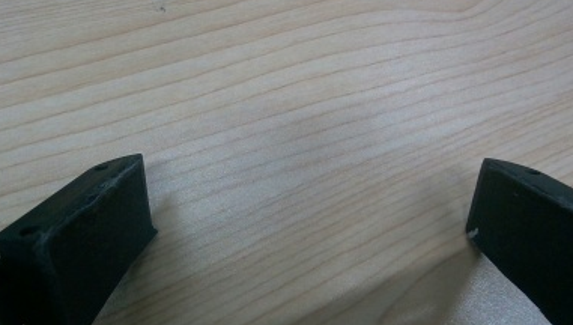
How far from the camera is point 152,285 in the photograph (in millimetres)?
113

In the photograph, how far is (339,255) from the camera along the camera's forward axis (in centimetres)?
12.2

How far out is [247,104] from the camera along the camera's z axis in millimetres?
138

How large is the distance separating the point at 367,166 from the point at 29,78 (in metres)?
0.148

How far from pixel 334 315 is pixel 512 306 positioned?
66 millimetres

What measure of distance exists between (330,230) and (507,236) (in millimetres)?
56

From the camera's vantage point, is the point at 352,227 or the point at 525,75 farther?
the point at 525,75

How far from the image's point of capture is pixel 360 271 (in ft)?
0.397

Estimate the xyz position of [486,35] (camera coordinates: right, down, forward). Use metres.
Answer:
(0.099, -0.063, 0.163)

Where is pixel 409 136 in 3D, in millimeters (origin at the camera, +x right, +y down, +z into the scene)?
(53, -11, 140)

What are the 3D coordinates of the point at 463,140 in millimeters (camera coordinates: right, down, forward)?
(77, -9, 142)

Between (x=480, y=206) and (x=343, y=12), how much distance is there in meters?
0.111

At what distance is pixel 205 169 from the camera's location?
0.128 m

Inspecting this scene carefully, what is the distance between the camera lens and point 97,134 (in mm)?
128

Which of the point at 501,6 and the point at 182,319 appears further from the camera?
the point at 501,6

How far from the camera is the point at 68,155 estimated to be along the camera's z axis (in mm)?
124

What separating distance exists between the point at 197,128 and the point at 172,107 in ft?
0.049

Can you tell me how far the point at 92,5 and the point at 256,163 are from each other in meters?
0.112

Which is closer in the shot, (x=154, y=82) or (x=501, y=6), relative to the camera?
(x=154, y=82)

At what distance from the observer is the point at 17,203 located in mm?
117

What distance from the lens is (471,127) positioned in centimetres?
14.5

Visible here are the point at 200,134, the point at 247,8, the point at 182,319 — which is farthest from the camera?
the point at 247,8

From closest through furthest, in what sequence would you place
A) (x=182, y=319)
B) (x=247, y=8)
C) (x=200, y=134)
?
(x=182, y=319)
(x=200, y=134)
(x=247, y=8)
